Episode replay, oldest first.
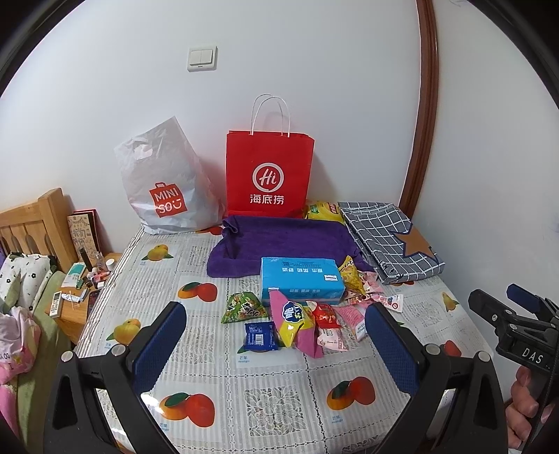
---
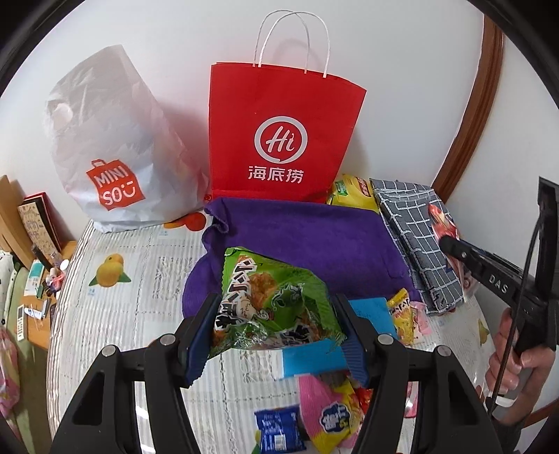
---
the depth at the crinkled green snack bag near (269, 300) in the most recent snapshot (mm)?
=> 92 millimeters
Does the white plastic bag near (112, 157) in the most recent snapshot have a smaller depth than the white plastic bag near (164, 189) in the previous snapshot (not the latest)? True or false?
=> true
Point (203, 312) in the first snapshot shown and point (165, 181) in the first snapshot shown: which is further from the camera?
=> point (165, 181) in the first snapshot shown
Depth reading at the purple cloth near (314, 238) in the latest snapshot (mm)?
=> 394 millimeters
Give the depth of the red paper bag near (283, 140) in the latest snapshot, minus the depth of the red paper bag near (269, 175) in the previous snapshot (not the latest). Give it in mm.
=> -250 millimeters
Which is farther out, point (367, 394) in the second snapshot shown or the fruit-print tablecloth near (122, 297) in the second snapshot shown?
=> the fruit-print tablecloth near (122, 297) in the second snapshot shown
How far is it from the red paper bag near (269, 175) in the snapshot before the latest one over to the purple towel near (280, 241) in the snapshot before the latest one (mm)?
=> 183 millimeters
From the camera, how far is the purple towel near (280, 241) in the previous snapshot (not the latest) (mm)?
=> 585 millimeters
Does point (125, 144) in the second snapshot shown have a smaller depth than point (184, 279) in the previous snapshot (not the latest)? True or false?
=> true
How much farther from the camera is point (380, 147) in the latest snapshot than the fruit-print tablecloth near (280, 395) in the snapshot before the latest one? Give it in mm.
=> 212 millimeters
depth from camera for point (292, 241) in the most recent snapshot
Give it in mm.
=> 382 millimeters
